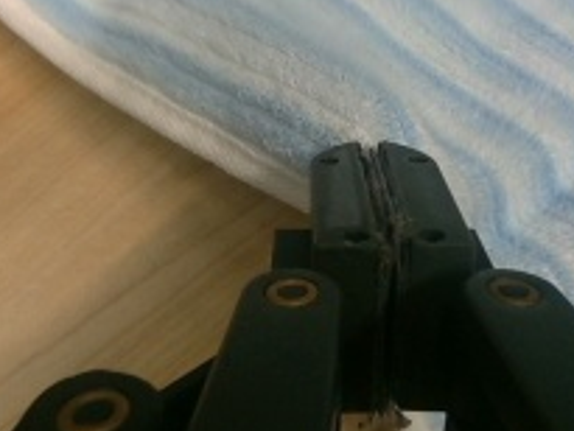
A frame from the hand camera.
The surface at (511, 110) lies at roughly 15 cm from the camera.
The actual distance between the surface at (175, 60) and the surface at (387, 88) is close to 5 cm.
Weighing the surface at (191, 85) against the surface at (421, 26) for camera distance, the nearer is the surface at (191, 85).
